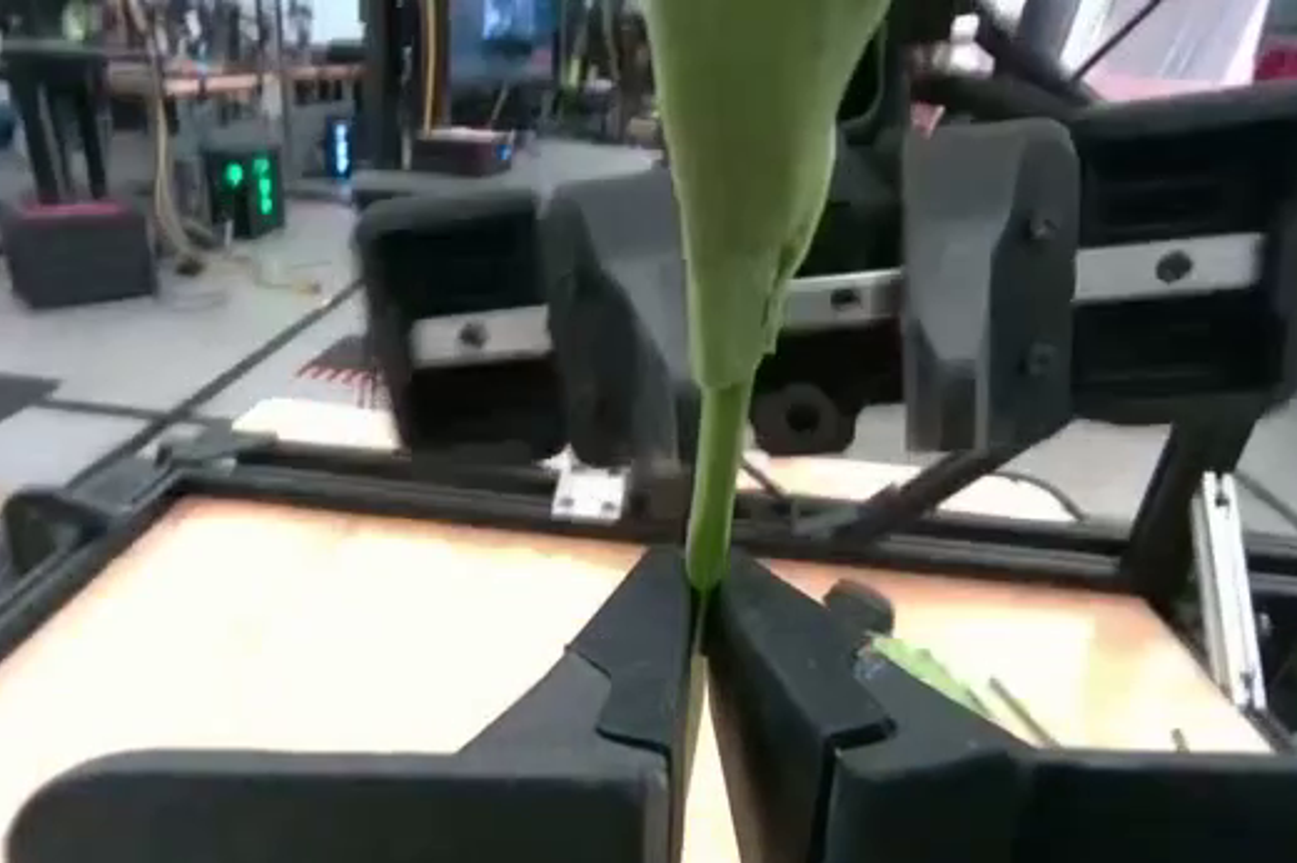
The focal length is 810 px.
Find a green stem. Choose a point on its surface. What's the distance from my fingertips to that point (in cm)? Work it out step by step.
Where the fingertips would meet: pixel (692, 598), depth ~ 11.0 cm
Green stem: pixel (724, 402), depth ~ 8.8 cm
Forward = object depth - fingertip depth = 8.8 - 11.0 = -2.2 cm
Right of the fingertips ~ 0.1 cm
Down from the fingertips ~ -2.5 cm
Straight-line distance = sqrt(forward**2 + right**2 + down**2) = sqrt((-2.2)**2 + 0.1**2 + (-2.5)**2) = 3.3 cm
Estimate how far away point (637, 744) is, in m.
0.059
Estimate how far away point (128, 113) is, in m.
3.931
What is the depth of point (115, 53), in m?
3.487
